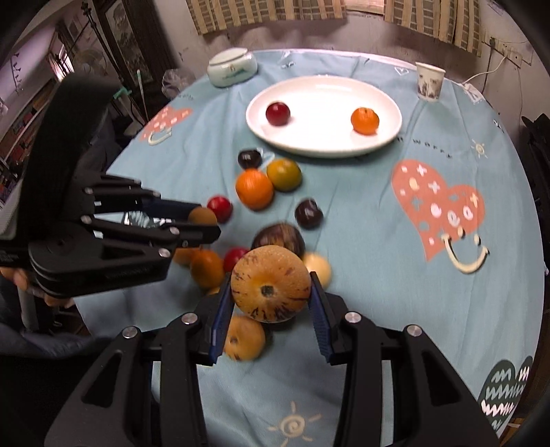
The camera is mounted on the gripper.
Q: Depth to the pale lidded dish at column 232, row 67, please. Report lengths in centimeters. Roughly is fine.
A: 41 centimetres
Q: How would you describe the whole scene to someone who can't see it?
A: A table covered in a blue cloth with heart and smiling-face patterns stands by a wall with short checked curtains above it. Many round red, orange and brown items lie on the cloth, and a white oval plate holds two more. A white cup and a pale lidded pot sit towards the back, with black gripper parts reaching in from the left and below.
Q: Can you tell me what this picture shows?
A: It shows a black gripper over a table with a blue patterned tablecloth, where round fruit or vegetable-like items are scattered near a white oval plate.
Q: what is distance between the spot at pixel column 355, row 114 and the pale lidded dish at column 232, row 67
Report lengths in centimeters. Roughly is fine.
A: 35 centimetres
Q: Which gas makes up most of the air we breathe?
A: Nitrogen
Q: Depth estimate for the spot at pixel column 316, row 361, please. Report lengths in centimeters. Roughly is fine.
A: 16 centimetres
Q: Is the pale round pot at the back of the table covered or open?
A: It is covered with its lid.
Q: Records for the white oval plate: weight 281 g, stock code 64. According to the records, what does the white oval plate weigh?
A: 281 g
